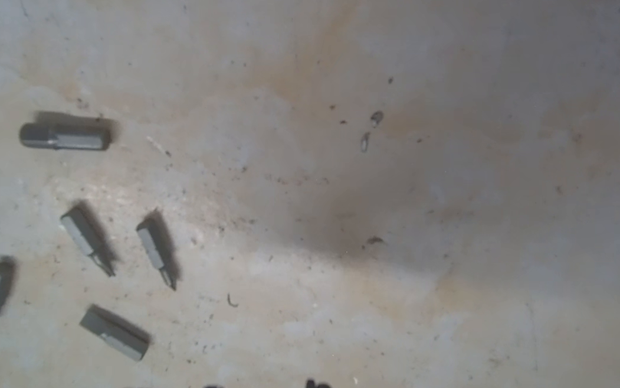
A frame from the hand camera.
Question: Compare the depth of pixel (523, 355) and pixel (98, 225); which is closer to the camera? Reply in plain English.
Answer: The nearer to the camera, of pixel (523, 355) and pixel (98, 225), is pixel (98, 225).

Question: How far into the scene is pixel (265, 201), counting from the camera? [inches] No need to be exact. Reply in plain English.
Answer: Relative to the camera, pixel (265, 201) sits at a depth of 5 inches.

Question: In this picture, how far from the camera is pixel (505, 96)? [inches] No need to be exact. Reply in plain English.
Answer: Pixel (505, 96) sits 4 inches from the camera.

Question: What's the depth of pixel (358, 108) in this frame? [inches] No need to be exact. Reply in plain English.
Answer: Pixel (358, 108) is at a depth of 4 inches.

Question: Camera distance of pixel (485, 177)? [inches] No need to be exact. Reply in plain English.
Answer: Pixel (485, 177) has a depth from the camera of 5 inches.

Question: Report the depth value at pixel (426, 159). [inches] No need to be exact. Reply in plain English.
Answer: The camera sees pixel (426, 159) at a depth of 5 inches.

